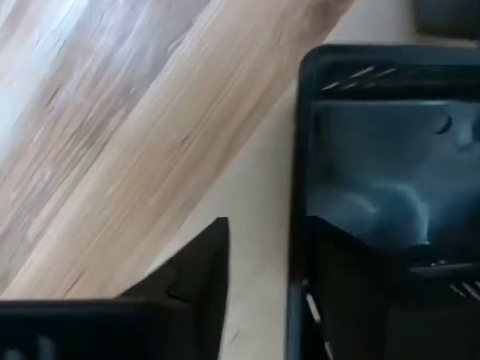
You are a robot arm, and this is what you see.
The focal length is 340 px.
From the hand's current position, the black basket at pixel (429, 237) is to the right.
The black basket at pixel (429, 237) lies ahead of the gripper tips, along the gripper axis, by 3.7 centimetres.
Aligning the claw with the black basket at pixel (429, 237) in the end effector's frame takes 7.7 centimetres right and 2.4 centimetres down.
